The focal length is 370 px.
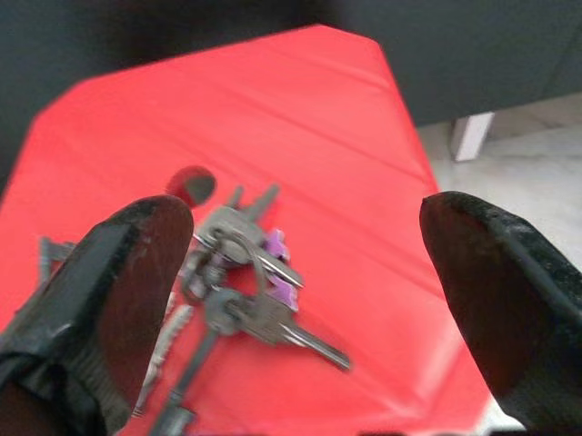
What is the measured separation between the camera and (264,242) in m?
0.165

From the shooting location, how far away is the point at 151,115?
0.803ft

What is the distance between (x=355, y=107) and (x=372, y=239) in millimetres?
92

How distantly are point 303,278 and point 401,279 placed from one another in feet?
0.133

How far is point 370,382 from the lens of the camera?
135 millimetres

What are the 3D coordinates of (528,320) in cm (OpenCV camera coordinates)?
(4.0, 1.8, 6.2)

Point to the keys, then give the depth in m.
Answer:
[270, 320], 0.140 m

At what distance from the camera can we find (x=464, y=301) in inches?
3.22

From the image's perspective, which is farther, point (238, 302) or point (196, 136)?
point (196, 136)

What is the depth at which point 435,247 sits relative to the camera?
9.4 cm

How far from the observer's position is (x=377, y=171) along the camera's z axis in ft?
0.616

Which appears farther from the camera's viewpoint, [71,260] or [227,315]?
[227,315]

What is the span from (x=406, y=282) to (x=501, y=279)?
0.085 m

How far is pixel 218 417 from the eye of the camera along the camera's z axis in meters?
0.135

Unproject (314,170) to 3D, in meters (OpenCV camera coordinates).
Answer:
(0.012, -0.024, 0.195)

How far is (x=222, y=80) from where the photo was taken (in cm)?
25.5

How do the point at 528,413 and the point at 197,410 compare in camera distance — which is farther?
the point at 197,410

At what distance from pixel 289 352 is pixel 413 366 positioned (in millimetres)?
46
